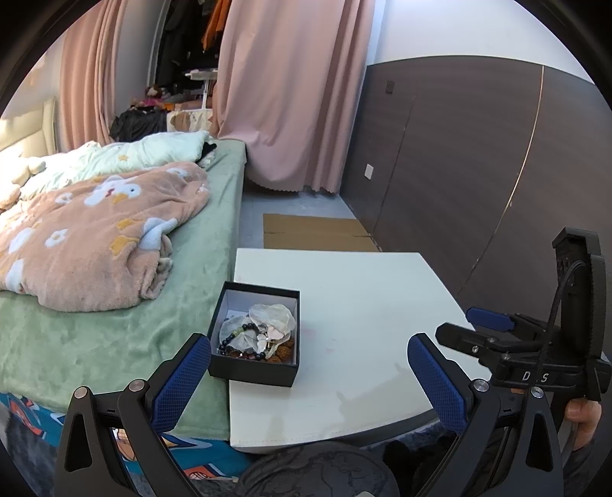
Operator: Which is closest to the camera between the green-sheeted bed near (115, 332) and the point at (392, 216)? Tell me briefly.
Robot: Closer: the green-sheeted bed near (115, 332)
Operator: Need to know if the small black open-topped cardboard box near (255, 332) is further from the camera than the point at (228, 110).
Robot: no
Operator: How far apart, point to point, are the white rectangular counter near (363, 306) and the green-sheeted bed near (115, 332)? Tell me briefly.
Robot: About 41.2 cm.
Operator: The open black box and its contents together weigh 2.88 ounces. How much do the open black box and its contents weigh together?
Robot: Together they weigh 2.88 ounces.
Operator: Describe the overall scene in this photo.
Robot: A wide-angle view shows a bedroom with a green-covered bed on the left and a white table beside it holding an open black box of small items. Pink curtains hang in the background and dark panels line the wall on the right. Black gripper parts with blue pads reach in from the bottom, and part of a person's hand shows at the right edge.
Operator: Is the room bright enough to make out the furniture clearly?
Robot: Yes, the room is well lit and the furniture is easy to make out.
Operator: how much deeper in the frame is the point at (255, 121) than the white rectangular counter near (363, 306)
Tell me briefly.
Robot: Close to 100.7 cm.
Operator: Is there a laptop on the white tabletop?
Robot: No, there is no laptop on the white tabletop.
